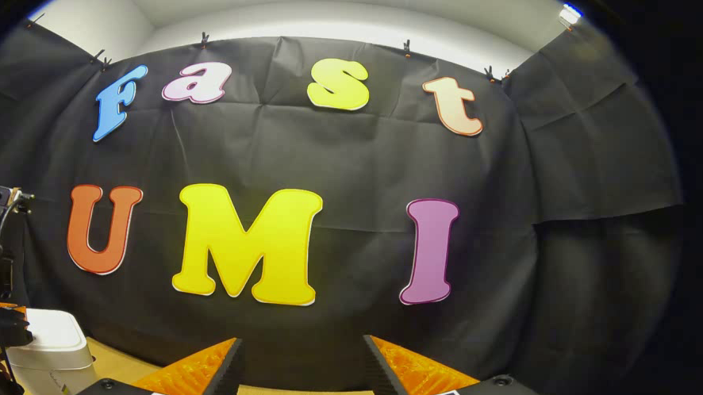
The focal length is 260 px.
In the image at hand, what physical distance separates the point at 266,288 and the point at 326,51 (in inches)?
34.48

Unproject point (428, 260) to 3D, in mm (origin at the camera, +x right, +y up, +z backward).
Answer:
(192, -166, -586)

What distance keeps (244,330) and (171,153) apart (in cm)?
55.5

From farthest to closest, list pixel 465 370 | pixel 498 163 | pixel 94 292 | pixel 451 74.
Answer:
pixel 451 74, pixel 498 163, pixel 465 370, pixel 94 292

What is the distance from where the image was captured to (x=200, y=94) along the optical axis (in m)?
0.615

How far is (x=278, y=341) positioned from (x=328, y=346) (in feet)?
0.407

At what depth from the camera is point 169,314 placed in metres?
0.440

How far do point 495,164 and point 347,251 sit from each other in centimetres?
58.4

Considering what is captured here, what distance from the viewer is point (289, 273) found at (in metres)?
0.519

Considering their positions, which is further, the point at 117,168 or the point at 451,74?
the point at 451,74

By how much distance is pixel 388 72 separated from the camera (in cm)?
81.3

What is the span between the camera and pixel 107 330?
373 mm

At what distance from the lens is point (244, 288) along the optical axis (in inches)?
19.41

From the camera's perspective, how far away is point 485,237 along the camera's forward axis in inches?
25.54

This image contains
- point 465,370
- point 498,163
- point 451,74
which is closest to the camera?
point 465,370

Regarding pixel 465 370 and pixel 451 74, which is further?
pixel 451 74

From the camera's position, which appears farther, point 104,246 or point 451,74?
point 451,74

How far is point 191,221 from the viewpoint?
510mm

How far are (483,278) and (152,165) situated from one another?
38.52 inches

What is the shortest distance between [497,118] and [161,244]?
1203 millimetres

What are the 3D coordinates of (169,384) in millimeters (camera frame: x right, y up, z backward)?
(-73, -88, -57)

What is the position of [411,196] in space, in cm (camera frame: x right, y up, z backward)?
(15.2, 0.6, -63.2)

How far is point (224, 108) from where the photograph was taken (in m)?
0.625
